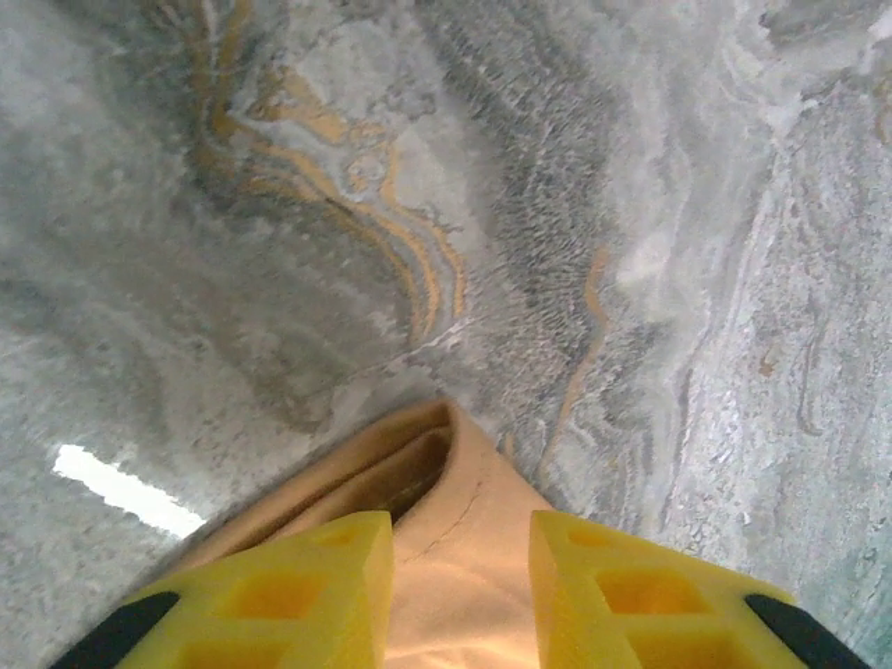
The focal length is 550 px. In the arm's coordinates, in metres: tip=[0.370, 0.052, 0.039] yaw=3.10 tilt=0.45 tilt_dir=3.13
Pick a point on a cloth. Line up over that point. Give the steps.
Cloth: at (425, 466)
Going straight down, the gripper lands at: (432, 497)
Error right in the image ≈ 0.001 m
Error up in the image ≈ 0.002 m
Image right, in the arm's axes = (cos(yaw), sin(yaw)) = (cos(3.10), sin(3.10)) = (-0.999, 0.042)
Image up, in the arm's axes = (-sin(yaw), cos(yaw)) = (-0.042, -0.999)
Move = error right × image right + error up × image up = 0.001 × (-0.999, 0.042) + 0.002 × (-0.042, -0.999) = (-0.001, -0.002) m
Goal = tip + move = (0.370, 0.052) + (-0.001, -0.002) = (0.369, 0.050) m
Distance to move = √((-0.001)² + (-0.002)²) = 0.002 m
Lined up before moving (within 0.02 m)? 0.002 < 0.02, so yes
